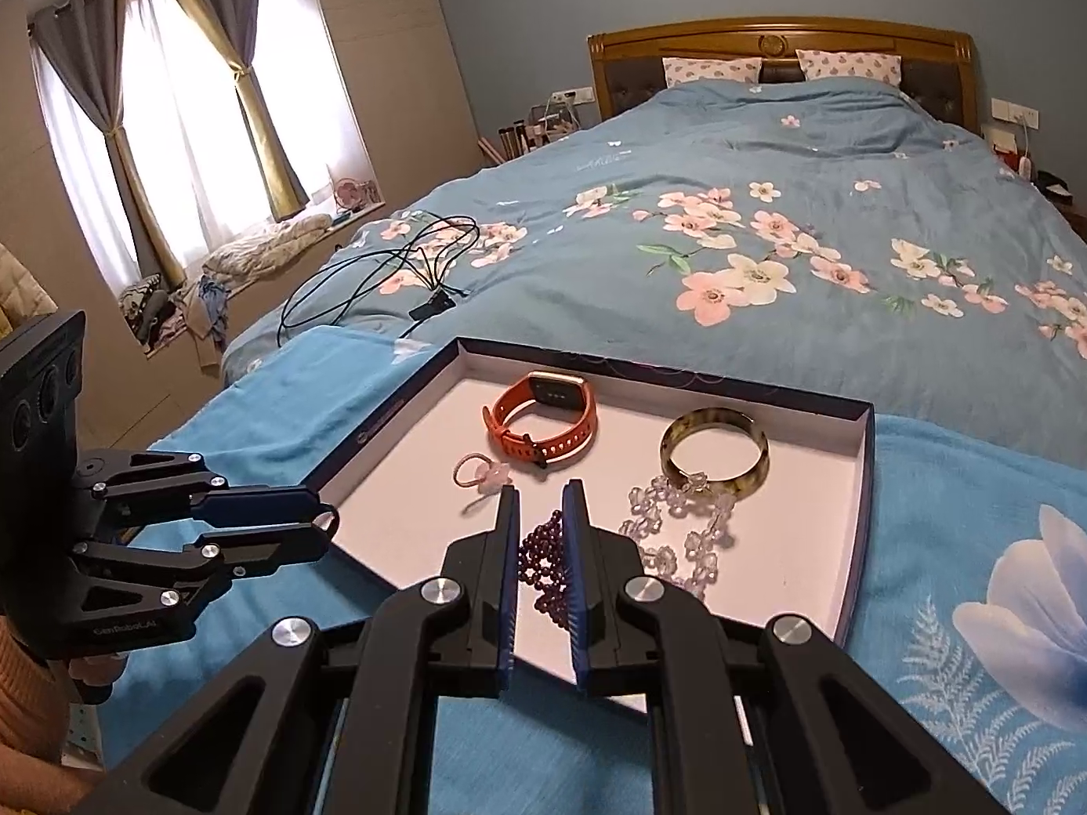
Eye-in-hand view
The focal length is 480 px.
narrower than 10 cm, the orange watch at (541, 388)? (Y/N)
Y
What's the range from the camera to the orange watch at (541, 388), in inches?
about 12.5 in
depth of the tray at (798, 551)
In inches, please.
about 7.7 in
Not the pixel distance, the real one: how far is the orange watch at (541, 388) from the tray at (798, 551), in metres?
about 0.188 m
